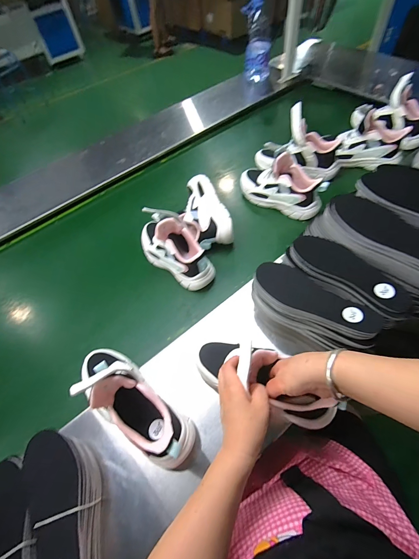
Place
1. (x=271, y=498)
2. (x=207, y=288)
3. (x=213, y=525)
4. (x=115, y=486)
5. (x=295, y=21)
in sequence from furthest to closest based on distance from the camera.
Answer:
(x=295, y=21) > (x=207, y=288) > (x=115, y=486) > (x=271, y=498) > (x=213, y=525)

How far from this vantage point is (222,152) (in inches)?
37.24

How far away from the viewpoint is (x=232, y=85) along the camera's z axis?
3.658 feet

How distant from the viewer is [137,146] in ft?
2.997

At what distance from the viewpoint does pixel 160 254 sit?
2.063 ft

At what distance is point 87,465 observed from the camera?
1.297ft

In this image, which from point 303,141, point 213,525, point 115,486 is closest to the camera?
point 213,525

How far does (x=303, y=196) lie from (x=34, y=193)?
82.9cm

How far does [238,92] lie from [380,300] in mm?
1070

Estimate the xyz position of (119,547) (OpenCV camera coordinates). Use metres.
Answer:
(-0.124, 0.368, 0.372)

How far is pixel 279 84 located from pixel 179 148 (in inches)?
21.84

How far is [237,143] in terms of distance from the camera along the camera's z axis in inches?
38.09

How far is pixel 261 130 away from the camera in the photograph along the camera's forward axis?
3.335 feet

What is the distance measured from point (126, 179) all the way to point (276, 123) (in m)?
0.621

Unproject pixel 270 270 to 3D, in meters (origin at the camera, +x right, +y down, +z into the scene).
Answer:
(0.107, -0.015, 0.476)

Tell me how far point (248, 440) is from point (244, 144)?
948mm

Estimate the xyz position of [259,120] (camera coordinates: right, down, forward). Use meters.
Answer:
(0.190, -0.602, 1.024)

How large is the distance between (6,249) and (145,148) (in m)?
0.520

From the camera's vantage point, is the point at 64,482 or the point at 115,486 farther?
the point at 115,486

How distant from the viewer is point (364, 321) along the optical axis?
0.416 metres

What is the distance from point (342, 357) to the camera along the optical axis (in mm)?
287

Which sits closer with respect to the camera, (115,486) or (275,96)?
(115,486)
